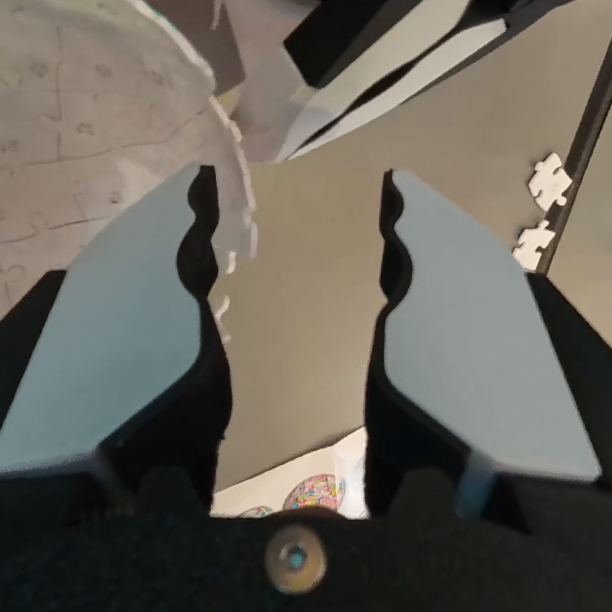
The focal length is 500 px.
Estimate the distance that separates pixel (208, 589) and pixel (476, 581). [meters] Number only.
0.025

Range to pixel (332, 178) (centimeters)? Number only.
22.9

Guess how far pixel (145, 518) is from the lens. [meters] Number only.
0.058

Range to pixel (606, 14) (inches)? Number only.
9.6

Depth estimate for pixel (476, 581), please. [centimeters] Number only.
5.4

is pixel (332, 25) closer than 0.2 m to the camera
yes

